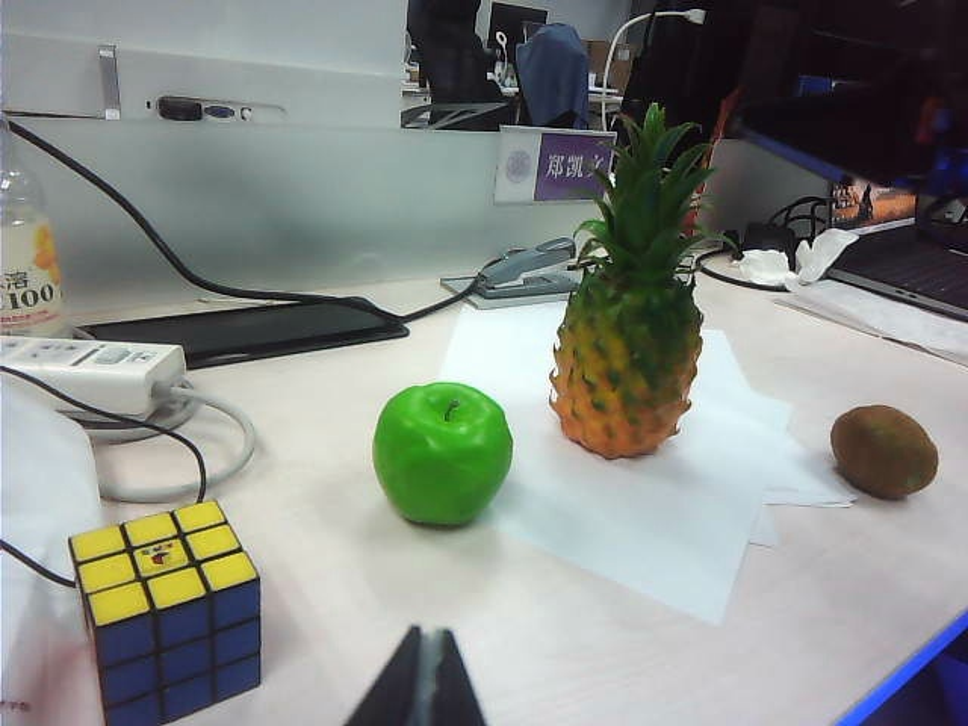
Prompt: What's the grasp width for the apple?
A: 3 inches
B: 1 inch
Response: A

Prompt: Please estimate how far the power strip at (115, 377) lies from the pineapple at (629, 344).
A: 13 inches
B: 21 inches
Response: A

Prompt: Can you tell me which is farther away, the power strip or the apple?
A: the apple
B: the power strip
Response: B

